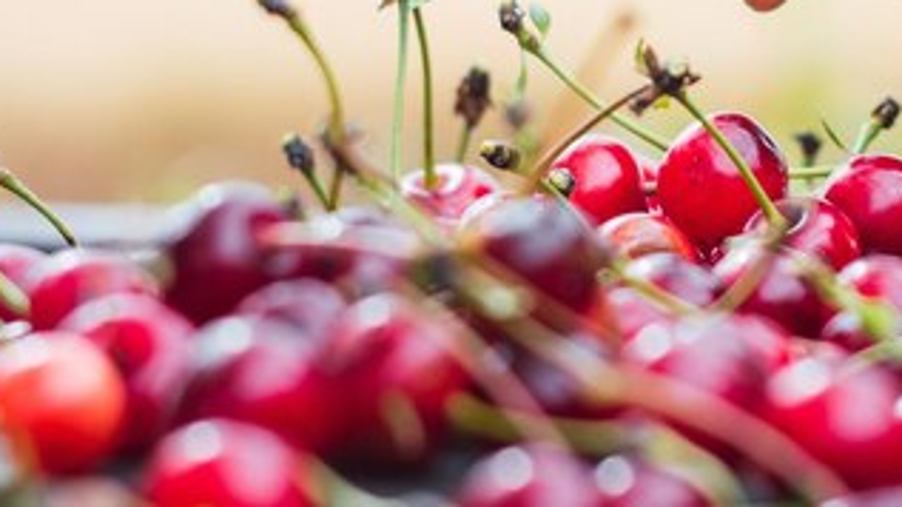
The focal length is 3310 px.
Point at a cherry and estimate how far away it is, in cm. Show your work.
Position in the image: (394, 380)
Opposite edges: (379, 294), (405, 462)
Apparent size = √((405 - 379)² + (462 - 294)²) = 170 px
Physical size ≈ 2.0 cm
Depth = focal length × physical size / apparent size = 3310 × 2.0 / 170 = 38.9 cm
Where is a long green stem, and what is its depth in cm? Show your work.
Position in the image: (425, 103)
Opposite edges: (419, 7), (431, 189)
Apparent size = √((431 - 419)² + (189 - 7)²) = 182 px
Physical size ≈ 2.6 cm
Depth = focal length × physical size / apparent size = 3310 × 2.6 / 182 = 47.3 cm
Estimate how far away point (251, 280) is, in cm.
42.0
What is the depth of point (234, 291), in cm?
41.9
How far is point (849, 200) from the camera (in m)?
0.479
